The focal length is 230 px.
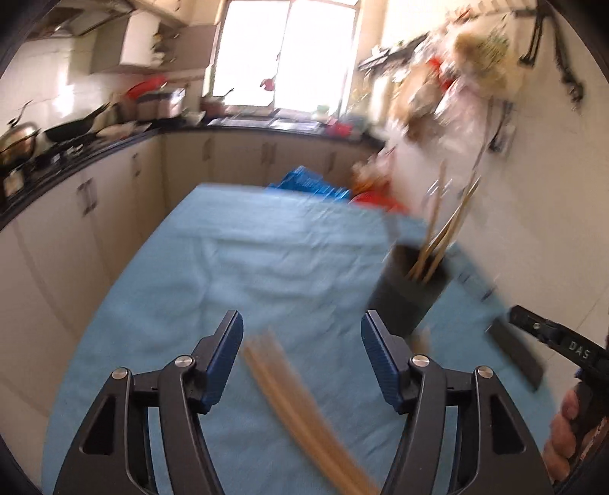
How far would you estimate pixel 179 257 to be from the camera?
319mm

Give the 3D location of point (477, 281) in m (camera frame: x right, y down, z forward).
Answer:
(0.381, 0.061, 0.407)

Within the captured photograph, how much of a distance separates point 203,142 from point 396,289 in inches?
56.60

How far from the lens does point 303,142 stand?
4.262 feet

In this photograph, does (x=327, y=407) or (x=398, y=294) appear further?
(x=398, y=294)

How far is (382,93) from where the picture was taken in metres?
1.234

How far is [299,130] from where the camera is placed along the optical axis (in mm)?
1274

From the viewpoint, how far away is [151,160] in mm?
1117

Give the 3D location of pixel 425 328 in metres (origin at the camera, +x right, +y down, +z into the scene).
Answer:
(0.175, 0.106, 0.290)

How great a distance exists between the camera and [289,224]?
1.492 feet

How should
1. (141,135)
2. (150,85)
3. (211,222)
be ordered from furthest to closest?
1. (150,85)
2. (141,135)
3. (211,222)

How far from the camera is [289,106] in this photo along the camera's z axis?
5.472 feet

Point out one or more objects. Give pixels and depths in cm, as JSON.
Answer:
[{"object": "blue tablecloth", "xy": [247, 267], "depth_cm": 33.3}, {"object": "black cylindrical holder", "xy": [409, 293], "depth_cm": 22.1}]

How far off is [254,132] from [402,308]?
1.338 meters

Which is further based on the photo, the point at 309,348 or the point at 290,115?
the point at 290,115

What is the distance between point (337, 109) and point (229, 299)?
186.4cm

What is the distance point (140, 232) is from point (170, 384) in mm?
1438

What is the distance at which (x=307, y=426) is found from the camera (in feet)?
0.546
